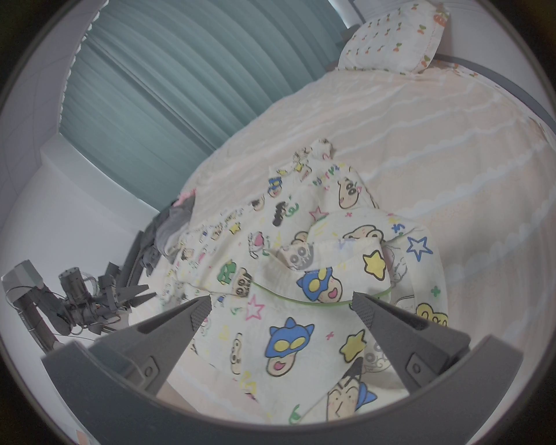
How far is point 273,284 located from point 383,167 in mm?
209

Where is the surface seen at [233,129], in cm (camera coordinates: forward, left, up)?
(130.8, 44.1, 92.1)

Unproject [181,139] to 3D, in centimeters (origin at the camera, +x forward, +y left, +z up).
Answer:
(130.1, 103.0, 88.7)

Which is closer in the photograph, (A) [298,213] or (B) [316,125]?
(A) [298,213]

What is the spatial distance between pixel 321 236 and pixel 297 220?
3.8 cm

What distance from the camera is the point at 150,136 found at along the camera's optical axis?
3.988 feet

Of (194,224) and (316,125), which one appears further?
(194,224)

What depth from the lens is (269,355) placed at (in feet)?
0.370

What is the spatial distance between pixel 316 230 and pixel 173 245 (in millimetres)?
527

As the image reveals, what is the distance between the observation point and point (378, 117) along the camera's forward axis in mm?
229

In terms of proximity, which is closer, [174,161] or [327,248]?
[327,248]

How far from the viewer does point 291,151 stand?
1.150ft

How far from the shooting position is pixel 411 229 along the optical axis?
0.356ft

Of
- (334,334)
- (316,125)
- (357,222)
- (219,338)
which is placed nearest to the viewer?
(334,334)

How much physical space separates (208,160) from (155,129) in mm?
852

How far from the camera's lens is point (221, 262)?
10.84 inches

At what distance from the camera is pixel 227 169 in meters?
0.586

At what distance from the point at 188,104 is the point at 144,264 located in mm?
1407

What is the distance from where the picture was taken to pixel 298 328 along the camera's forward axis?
0.395ft

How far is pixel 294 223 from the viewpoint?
18.8 centimetres

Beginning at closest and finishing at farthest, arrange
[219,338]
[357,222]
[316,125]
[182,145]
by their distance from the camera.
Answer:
1. [357,222]
2. [219,338]
3. [316,125]
4. [182,145]

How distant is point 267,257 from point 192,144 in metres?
1.742

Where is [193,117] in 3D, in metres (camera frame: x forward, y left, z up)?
(1.157, 0.824, 1.023)
